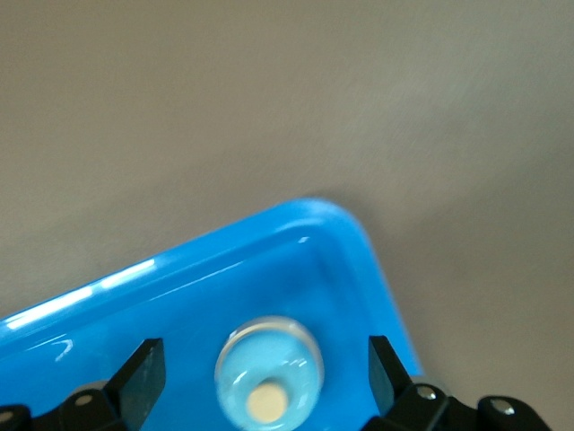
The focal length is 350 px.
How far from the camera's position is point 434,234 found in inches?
8.76

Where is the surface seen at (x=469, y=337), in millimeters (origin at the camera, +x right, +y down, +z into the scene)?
(118, 78, 225)

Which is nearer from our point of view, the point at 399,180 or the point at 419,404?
the point at 419,404

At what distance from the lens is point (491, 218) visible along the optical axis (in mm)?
222

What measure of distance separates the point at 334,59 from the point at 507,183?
5.36 inches

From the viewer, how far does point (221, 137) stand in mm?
222

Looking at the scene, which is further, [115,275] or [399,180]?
[399,180]

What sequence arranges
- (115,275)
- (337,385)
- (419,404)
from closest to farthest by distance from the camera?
(419,404) < (115,275) < (337,385)

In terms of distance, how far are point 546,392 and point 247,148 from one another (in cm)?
25.2

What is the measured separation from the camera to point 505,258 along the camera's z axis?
223 mm

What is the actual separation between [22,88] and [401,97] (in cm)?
24.3

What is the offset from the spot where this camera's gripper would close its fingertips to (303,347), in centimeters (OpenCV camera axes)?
(1.9, 1.5, 3.6)

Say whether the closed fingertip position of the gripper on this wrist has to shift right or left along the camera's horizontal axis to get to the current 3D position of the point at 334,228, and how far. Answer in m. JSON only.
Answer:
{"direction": "right", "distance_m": 0.035}

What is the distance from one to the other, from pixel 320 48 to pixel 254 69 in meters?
0.044

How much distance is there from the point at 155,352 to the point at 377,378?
88mm

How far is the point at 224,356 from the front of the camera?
8.07 inches

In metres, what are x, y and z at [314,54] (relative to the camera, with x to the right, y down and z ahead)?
(0.016, -0.103, 0.220)

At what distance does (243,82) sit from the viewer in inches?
8.70

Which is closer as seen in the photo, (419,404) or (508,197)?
(419,404)

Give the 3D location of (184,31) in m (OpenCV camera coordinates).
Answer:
(-0.067, -0.118, 0.220)

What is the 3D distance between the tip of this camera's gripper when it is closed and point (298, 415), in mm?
63

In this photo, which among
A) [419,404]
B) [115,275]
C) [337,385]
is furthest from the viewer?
[337,385]

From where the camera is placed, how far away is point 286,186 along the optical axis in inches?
8.74

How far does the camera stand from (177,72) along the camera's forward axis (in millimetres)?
221

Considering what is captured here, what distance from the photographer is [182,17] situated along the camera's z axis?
220mm

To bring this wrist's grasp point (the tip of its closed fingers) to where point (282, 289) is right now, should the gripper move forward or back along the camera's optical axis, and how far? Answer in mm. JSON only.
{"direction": "forward", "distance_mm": 55}

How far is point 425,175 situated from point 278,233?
0.343 ft
